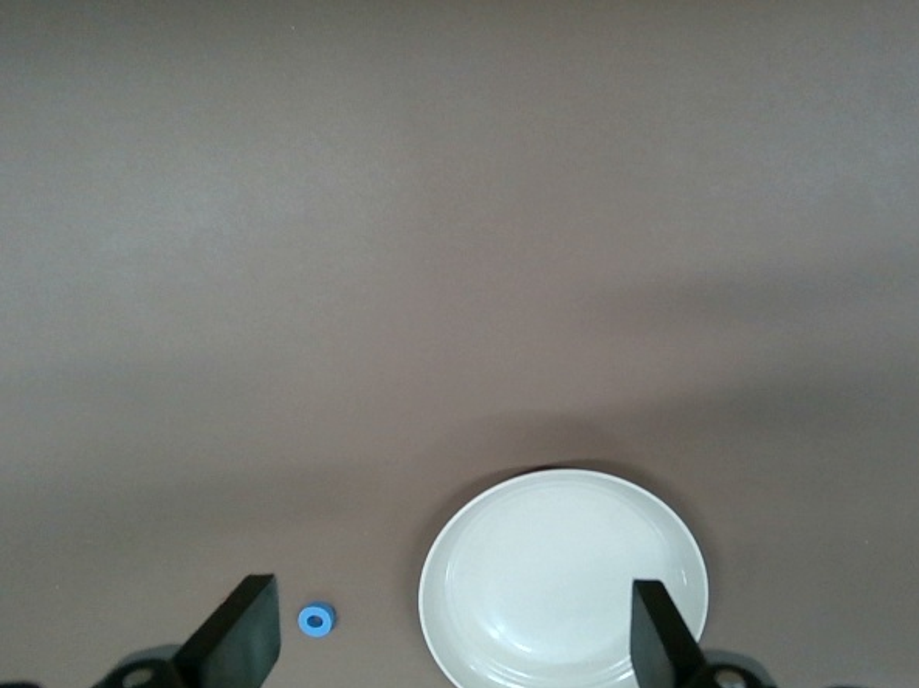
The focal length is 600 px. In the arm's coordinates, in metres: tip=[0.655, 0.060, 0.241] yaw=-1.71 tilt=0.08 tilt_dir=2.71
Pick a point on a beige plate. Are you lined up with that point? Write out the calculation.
Beige plate: pixel (561, 595)
Going straight down, the gripper lands at: (487, 395)
Offset right in the image: about 0.051 m
Offset up in the image: about -0.148 m
Image right, in the arm's axes = (cos(yaw), sin(yaw)) = (cos(-1.71), sin(-1.71)) = (-0.139, -0.990)
Image up, in the arm's axes = (-sin(yaw), cos(yaw)) = (0.990, -0.139)
Move = offset right * image right + offset up * image up = 0.051 * (-0.139, -0.990) + (-0.148) * (0.990, -0.139) = (-0.154, -0.030) m
Target = tip + move = (0.655, 0.060) + (-0.154, -0.030) = (0.501, 0.030) m
Distance to move = sqrt((-0.154)^2 + (-0.030)^2) = 0.157 m
Lined up (within 0.02 m)? 0.157 >= 0.02, so no
